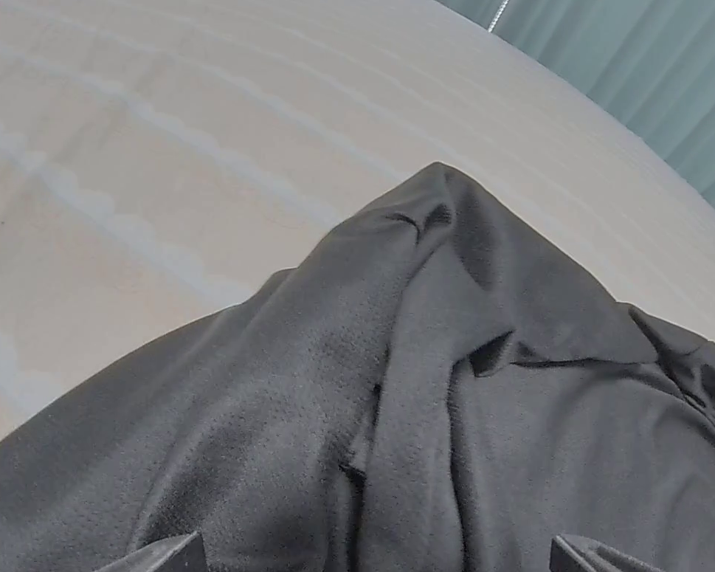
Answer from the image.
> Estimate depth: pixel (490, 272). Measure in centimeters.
18 cm
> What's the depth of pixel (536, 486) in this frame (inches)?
5 in
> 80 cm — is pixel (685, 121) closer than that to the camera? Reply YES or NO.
NO
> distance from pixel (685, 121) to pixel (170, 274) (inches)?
64 in
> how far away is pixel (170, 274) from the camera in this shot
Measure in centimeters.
15 cm
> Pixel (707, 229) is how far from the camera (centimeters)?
63 cm
